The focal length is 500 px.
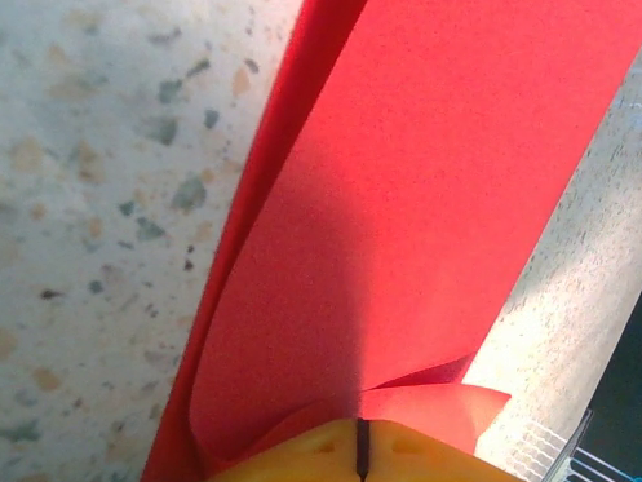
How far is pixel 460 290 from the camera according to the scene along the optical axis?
10.8 centimetres

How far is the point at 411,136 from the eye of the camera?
2.89 inches

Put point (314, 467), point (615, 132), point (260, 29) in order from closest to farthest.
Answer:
point (260, 29) → point (314, 467) → point (615, 132)

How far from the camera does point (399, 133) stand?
0.234ft

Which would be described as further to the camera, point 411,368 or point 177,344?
point 411,368

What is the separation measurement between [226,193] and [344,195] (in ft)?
0.07

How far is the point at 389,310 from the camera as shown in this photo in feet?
0.29

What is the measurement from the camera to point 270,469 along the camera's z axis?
70mm

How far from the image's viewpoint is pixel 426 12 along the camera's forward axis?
6.6 cm

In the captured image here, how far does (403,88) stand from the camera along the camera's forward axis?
6.8cm

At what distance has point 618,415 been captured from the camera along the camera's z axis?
617 millimetres

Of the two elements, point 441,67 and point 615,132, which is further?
point 615,132

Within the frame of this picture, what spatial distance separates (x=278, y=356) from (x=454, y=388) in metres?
0.07

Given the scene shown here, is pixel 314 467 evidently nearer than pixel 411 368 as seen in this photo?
Yes

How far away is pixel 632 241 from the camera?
0.994 feet

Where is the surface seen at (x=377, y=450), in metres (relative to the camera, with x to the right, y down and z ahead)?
(0.009, 0.032, 0.075)

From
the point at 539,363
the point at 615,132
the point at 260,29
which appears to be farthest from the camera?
the point at 539,363

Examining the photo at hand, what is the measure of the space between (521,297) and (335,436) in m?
0.10

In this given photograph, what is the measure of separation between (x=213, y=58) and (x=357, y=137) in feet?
0.08

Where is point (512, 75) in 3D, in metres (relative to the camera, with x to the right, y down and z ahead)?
(0.034, -0.029, 0.088)

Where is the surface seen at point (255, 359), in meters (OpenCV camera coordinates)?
(-0.009, 0.016, 0.067)

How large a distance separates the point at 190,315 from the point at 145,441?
0.052 feet
